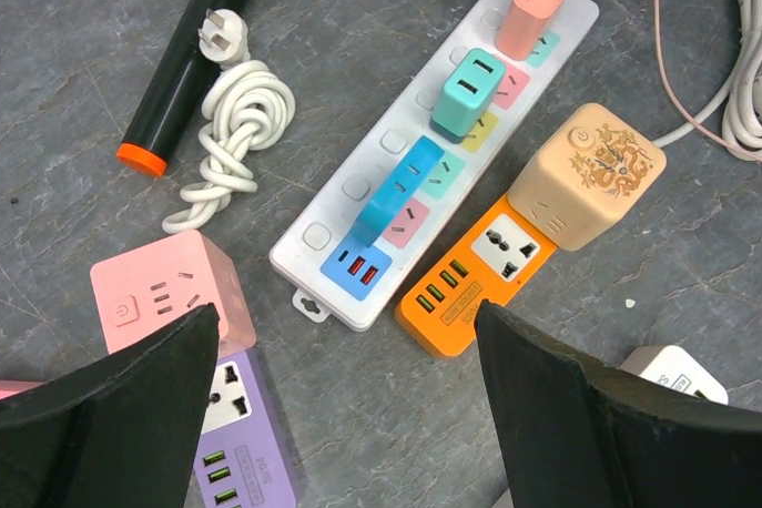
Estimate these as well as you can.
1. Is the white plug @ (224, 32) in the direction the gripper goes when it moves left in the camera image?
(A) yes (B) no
(A)
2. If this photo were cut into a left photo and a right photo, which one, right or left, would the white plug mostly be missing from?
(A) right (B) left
(A)
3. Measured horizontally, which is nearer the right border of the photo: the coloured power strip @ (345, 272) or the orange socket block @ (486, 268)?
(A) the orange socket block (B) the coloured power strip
(A)
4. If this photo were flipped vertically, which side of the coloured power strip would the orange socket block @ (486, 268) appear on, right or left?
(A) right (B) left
(A)
